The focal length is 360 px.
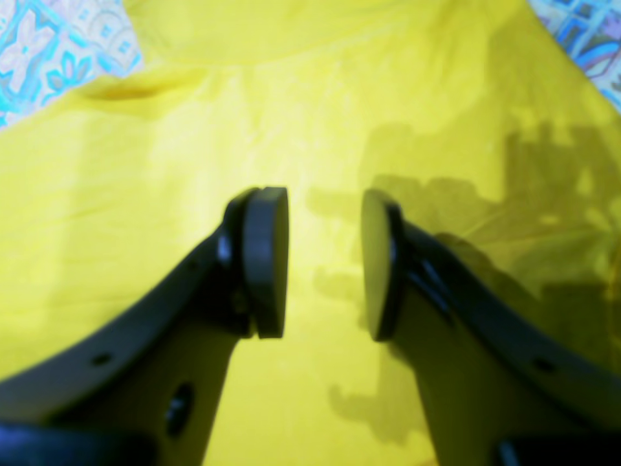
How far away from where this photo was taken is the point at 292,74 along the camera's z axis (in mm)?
227

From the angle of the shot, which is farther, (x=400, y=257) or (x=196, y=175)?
(x=196, y=175)

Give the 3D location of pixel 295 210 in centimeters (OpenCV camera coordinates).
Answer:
(-0.9, -1.3, 21.4)

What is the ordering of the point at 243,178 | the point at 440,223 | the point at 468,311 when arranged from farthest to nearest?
the point at 243,178
the point at 440,223
the point at 468,311

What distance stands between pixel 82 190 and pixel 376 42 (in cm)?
24.2

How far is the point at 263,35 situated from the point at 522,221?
0.650ft

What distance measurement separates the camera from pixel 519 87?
7.03 inches

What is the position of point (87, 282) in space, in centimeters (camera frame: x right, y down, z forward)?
(-16.5, 3.7, 26.6)

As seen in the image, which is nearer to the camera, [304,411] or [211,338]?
[211,338]

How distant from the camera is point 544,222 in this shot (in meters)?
0.167

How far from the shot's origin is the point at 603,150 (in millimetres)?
162

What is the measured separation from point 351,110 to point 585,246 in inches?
5.47

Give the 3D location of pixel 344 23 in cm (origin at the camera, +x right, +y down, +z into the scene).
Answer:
(2.1, -13.0, 21.9)

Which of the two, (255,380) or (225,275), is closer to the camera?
(225,275)

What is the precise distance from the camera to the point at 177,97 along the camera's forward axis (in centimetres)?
25.9

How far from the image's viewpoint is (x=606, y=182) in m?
0.160

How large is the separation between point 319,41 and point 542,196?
159mm

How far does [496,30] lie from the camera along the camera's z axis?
187 millimetres

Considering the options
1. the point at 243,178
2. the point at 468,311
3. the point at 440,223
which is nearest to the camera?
the point at 468,311

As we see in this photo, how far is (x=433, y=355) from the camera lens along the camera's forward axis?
0.078 metres

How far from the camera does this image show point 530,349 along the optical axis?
0.057 m

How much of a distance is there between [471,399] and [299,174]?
0.555ft

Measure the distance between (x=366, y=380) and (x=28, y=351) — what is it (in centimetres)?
26.7
